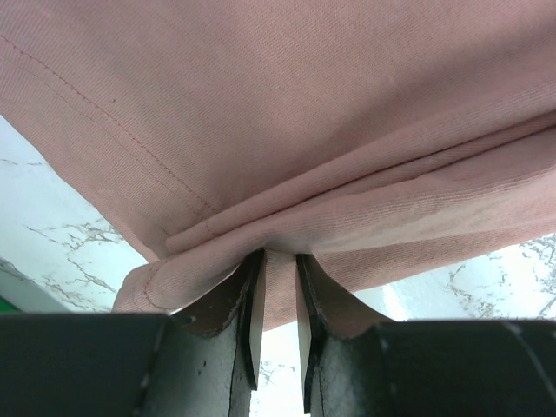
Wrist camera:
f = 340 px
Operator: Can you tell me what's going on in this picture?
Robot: A dark two-fingered gripper is at the edge of a folded dusty-pink cloth lying on a white, marble-patterned surface.
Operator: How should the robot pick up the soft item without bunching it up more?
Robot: Pinch it gently by an edge and lift slowly so the folds can fall open.
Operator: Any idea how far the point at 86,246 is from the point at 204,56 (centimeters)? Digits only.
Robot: 10.5
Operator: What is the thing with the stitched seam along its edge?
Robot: It is a piece of dusty-pink fabric, possibly a garment.
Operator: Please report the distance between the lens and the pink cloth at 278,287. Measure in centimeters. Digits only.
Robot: 15.2
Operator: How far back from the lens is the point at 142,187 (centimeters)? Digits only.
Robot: 13.3
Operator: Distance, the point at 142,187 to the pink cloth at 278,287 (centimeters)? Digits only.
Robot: 7.1
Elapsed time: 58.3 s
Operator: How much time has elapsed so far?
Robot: 58.3 seconds have elapsed.
